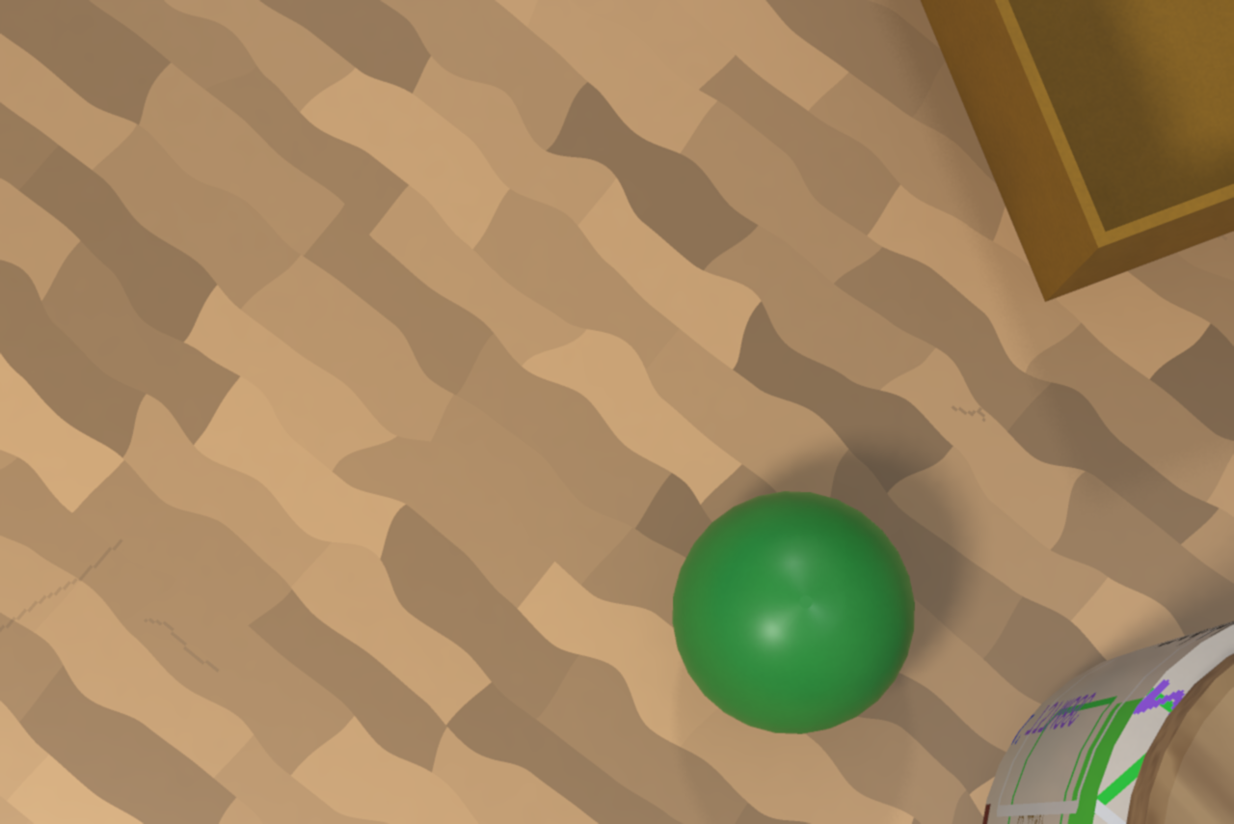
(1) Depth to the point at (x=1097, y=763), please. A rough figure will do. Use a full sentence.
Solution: The z-distance from the camera to the point at (x=1097, y=763) is 15 inches.
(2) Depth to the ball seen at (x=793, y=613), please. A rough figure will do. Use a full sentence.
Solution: The z-distance from the camera to the ball seen at (x=793, y=613) is 17 inches.
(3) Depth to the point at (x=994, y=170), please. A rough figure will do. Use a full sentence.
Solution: The z-distance from the camera to the point at (x=994, y=170) is 19 inches.
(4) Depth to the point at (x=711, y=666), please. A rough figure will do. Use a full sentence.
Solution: The z-distance from the camera to the point at (x=711, y=666) is 17 inches.
